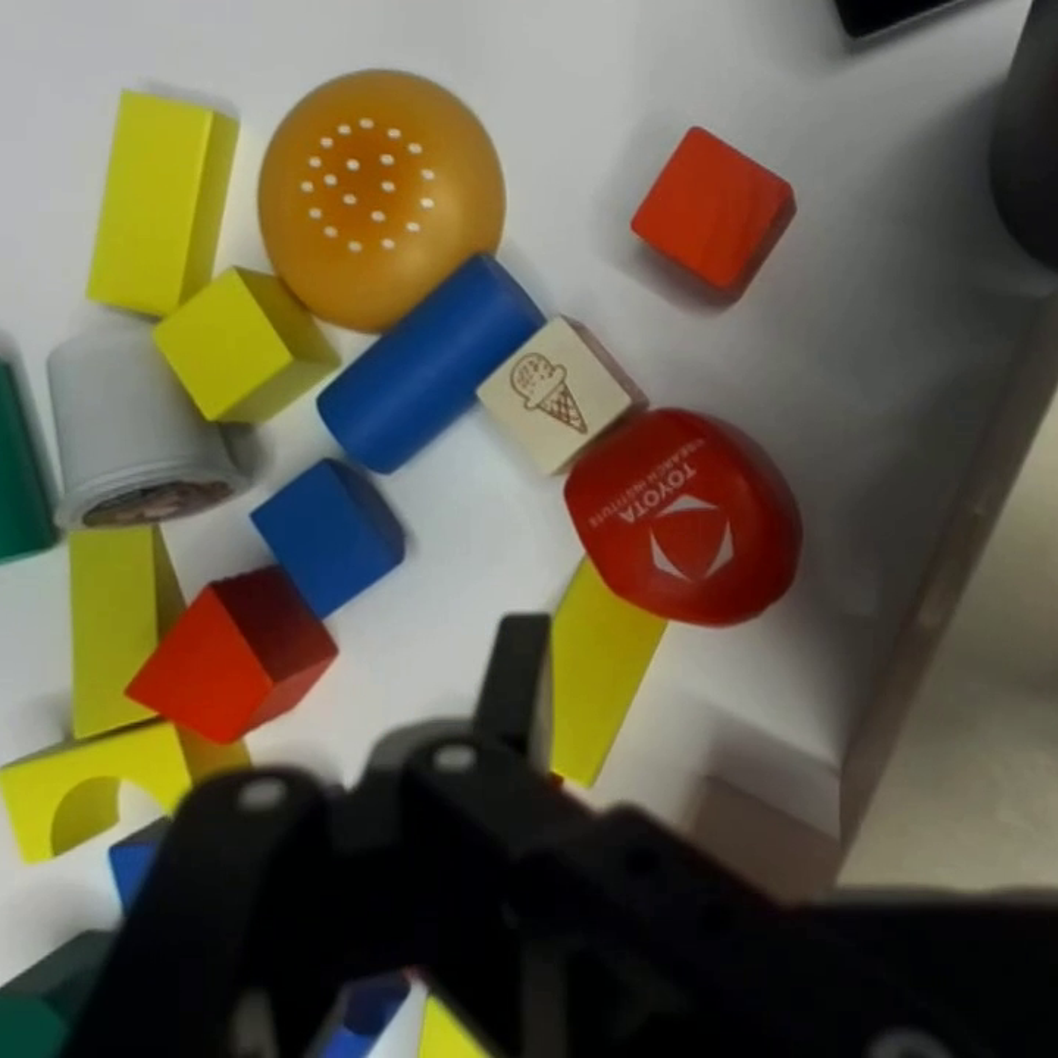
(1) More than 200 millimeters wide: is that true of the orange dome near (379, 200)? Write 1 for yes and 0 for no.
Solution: 0
